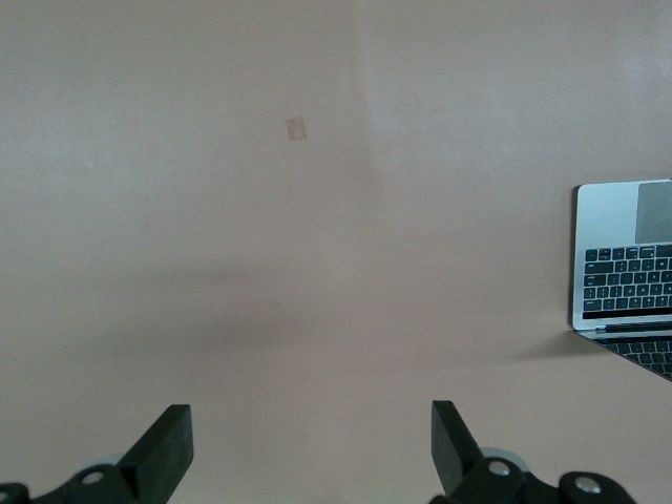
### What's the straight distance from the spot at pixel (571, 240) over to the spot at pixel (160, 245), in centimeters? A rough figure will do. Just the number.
59

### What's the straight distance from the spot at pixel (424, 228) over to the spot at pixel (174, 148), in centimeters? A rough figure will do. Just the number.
36

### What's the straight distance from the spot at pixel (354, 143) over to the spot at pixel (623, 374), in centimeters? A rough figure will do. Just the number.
53

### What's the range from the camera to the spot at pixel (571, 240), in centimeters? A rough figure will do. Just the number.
57

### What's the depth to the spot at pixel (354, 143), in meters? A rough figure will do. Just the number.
0.55

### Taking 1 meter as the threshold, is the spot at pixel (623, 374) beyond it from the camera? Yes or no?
no

